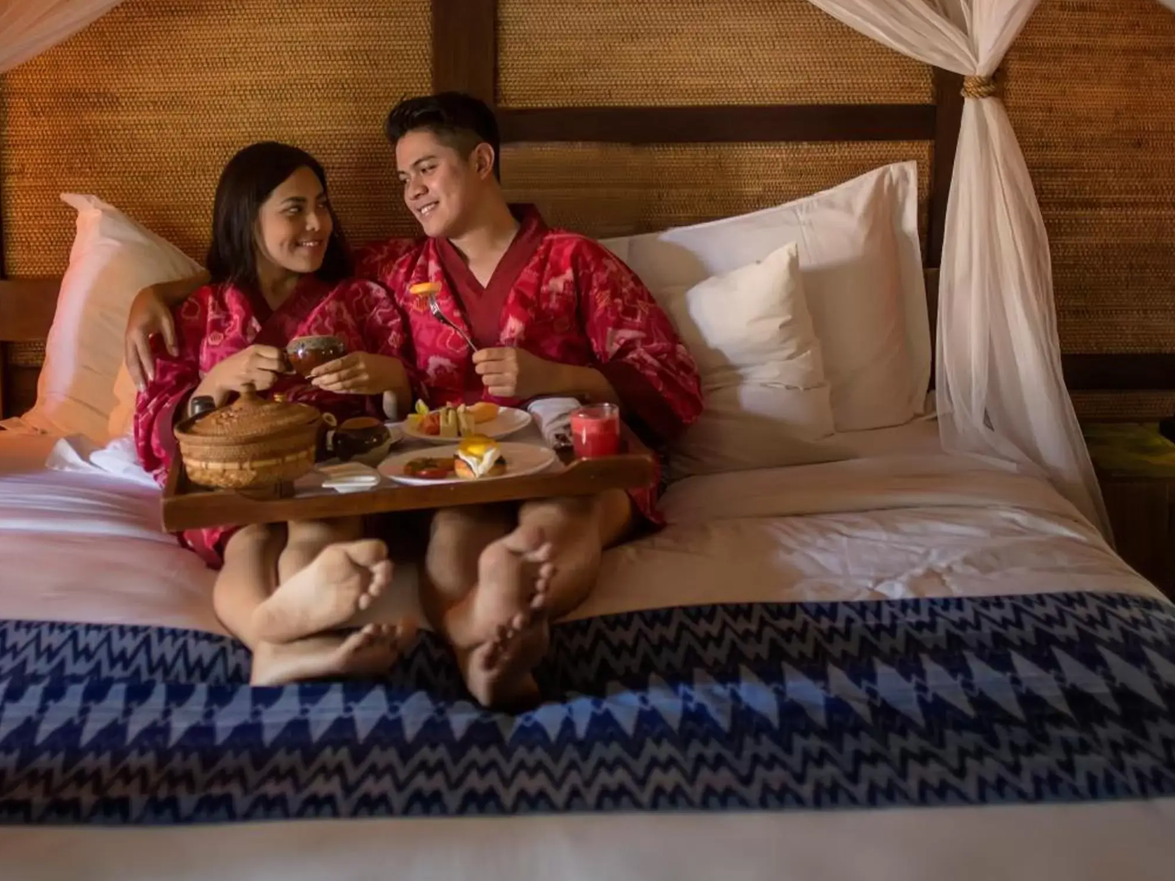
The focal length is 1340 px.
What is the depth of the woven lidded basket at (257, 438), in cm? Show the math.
Edges: (174, 431), (320, 431)
True size: about 21.9 cm
Size in the image = 320 - 174 = 146 px
Distance = focal length * true size / size in the image = 1340 * 21.9 / 146 = 201.0 cm
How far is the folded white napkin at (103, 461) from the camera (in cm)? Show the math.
Edges: (46, 465), (161, 485)
True size: about 23.1 cm
Size in the image = sqrt((161 - 46)^2 + (485 - 465)^2) = 117 px
Distance = focal length * true size / size in the image = 1340 * 23.1 / 117 = 264.6 cm
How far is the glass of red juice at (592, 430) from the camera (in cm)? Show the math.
Edges: (596, 403), (596, 458)
True size: about 8.6 cm
Size in the image = 458 - 403 = 55 px
Distance = focal length * true size / size in the image = 1340 * 8.6 / 55 = 209.5 cm
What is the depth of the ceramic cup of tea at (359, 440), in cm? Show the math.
Edges: (327, 439), (392, 439)
True size: about 10.7 cm
Size in the image = 392 - 327 = 65 px
Distance = focal length * true size / size in the image = 1340 * 10.7 / 65 = 220.6 cm
